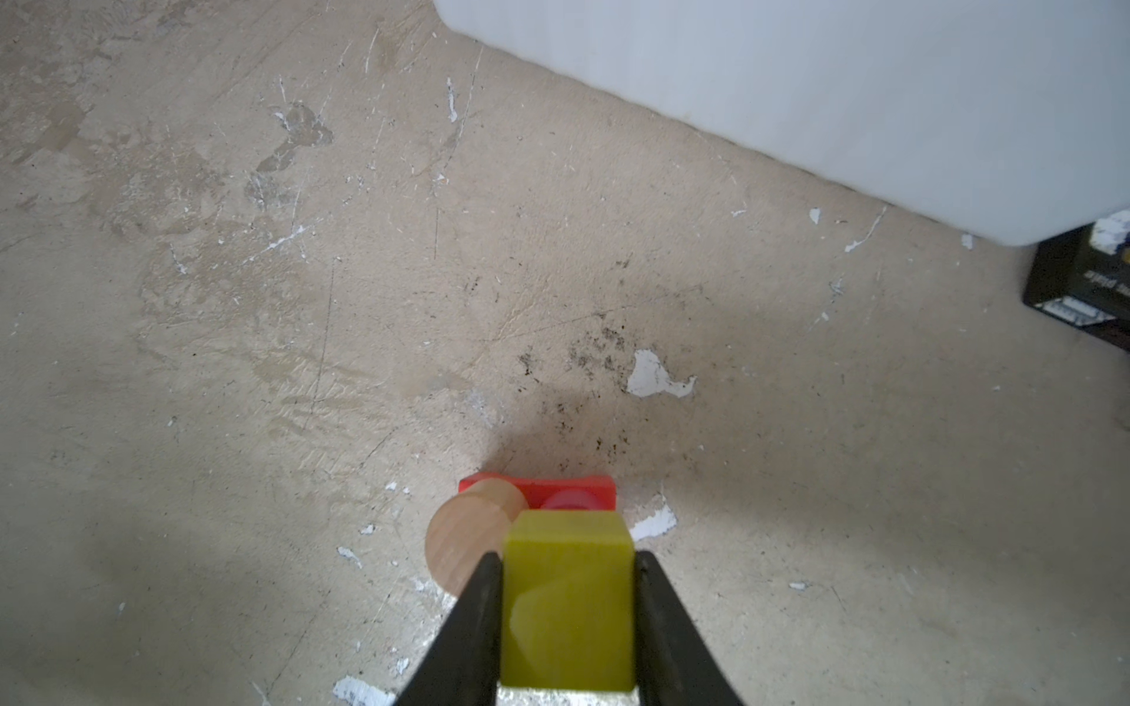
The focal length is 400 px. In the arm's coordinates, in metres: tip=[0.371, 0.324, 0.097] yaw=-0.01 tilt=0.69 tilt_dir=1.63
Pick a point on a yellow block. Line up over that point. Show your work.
Yellow block: pixel (565, 616)
Going straight down, the gripper lands at: (559, 576)
Offset right in the picture ≈ 0.002 m
Offset up in the picture ≈ -0.005 m
Picture right, in the arm's axes = (cos(yaw), sin(yaw)) = (cos(-0.01), sin(-0.01)) = (1.000, -0.010)
Picture up, in the arm's axes = (-sin(yaw), cos(yaw)) = (0.010, 1.000)
Move = offset right × picture right + offset up × picture up = 0.002 × (1.000, -0.010) + (-0.005) × (0.010, 1.000) = (0.002, -0.005) m
New position = tip + move = (0.371, 0.324) + (0.002, -0.005) = (0.373, 0.319) m
Length of the move = √(0.002² + (-0.005)²) = 0.005 m
Already lined up (within 0.02 m)? 0.005 < 0.02, so yes
